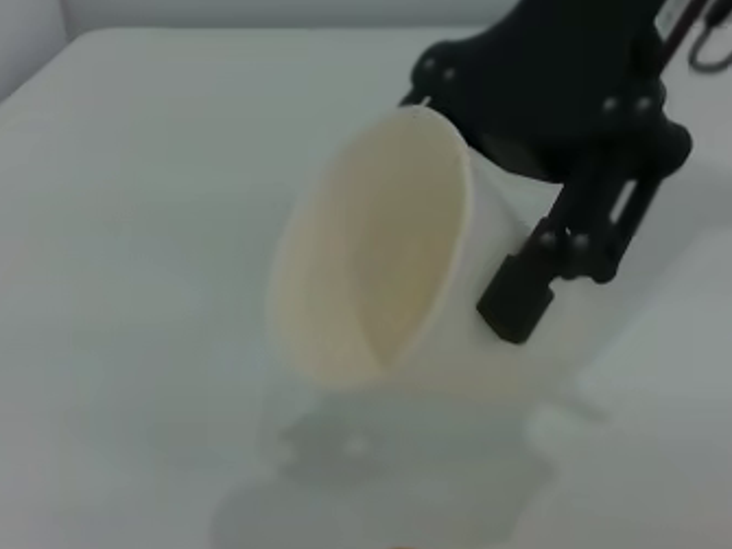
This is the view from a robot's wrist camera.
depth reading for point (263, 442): 0.480 m.
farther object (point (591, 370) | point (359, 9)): Point (359, 9).
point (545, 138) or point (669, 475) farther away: Point (669, 475).
